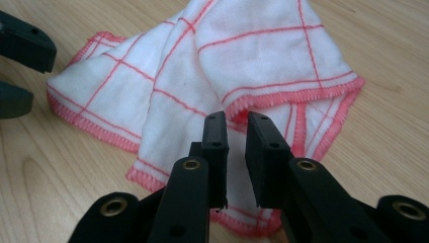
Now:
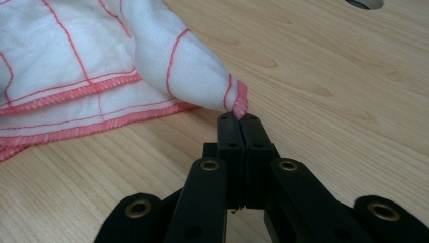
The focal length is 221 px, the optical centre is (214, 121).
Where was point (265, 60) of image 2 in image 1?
out of view
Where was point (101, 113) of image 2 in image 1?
hidden
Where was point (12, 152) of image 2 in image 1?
hidden
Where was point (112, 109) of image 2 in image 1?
hidden
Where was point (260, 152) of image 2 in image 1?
on the gripper
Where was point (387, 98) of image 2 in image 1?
out of view
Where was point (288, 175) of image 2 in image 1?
on the gripper
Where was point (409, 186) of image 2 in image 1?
out of view
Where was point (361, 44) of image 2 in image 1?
out of view
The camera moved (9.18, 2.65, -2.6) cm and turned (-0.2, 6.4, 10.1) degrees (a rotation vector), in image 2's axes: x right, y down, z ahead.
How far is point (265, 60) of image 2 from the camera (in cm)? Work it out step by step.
In image 1: out of view, so can't triangulate
Depth by eye ≈ 19.4 cm
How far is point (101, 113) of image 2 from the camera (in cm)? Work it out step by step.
In image 1: hidden, so can't triangulate
Depth by eye ≈ 15.5 cm
